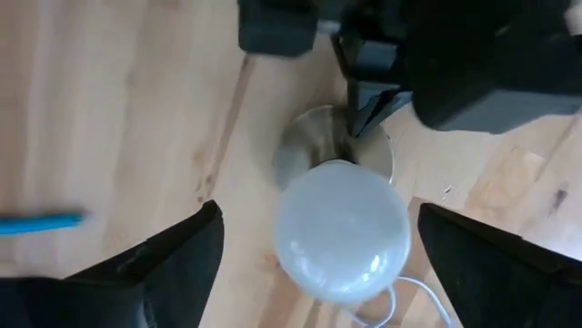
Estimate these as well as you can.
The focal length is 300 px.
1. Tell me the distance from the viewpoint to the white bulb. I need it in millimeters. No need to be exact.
115
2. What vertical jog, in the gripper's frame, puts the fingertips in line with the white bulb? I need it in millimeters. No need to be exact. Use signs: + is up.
-6
